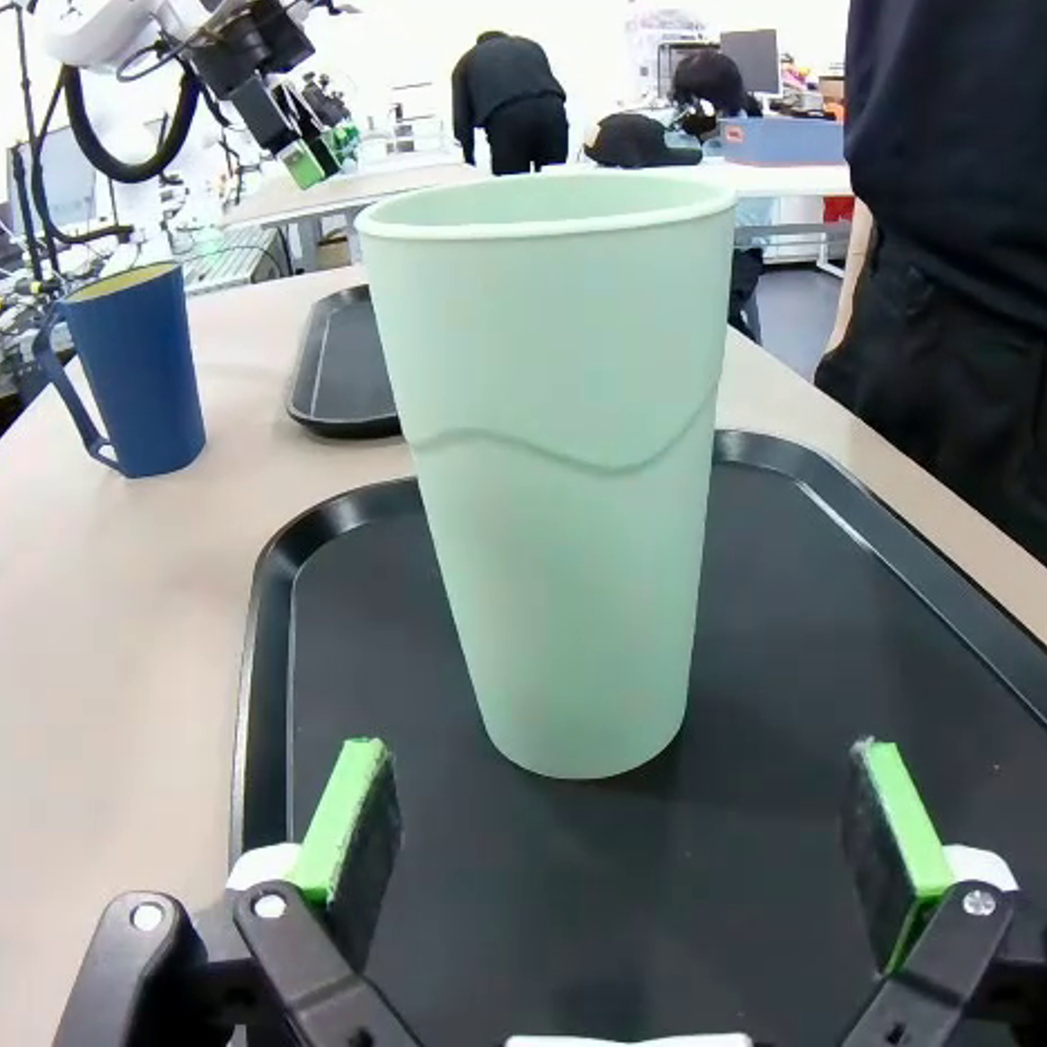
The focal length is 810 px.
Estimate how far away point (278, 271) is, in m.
1.94
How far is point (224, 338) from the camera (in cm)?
67.7
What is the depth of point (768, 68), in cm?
337.5
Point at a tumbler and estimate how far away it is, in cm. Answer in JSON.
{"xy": [564, 466], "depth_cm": 18.0}
